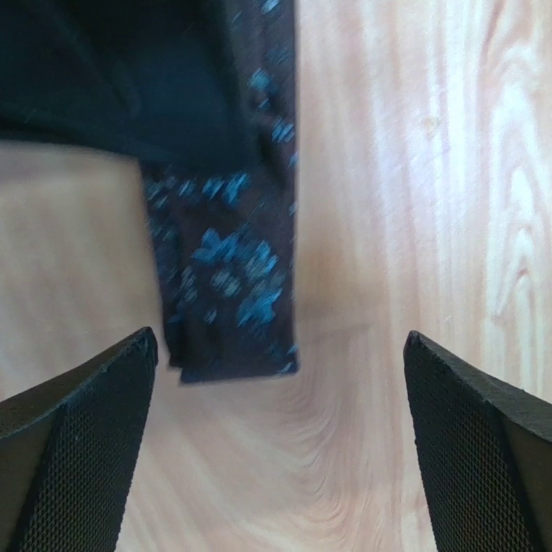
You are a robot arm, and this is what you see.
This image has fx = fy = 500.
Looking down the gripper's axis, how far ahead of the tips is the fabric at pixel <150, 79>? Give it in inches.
0.2
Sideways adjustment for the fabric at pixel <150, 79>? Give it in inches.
0.9 left
